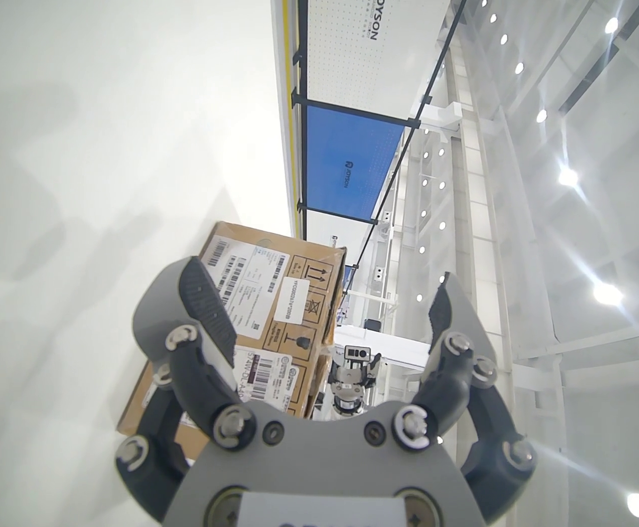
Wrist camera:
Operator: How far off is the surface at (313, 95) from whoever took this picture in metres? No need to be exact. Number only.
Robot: 2.1
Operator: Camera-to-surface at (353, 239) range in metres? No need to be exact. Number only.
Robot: 3.8
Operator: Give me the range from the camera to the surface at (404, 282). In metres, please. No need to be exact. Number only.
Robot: 7.9
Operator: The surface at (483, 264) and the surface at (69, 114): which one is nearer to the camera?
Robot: surface at (69, 114)
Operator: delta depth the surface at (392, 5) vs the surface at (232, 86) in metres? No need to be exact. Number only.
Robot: 1.2
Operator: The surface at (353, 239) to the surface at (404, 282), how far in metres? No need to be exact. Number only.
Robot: 4.8
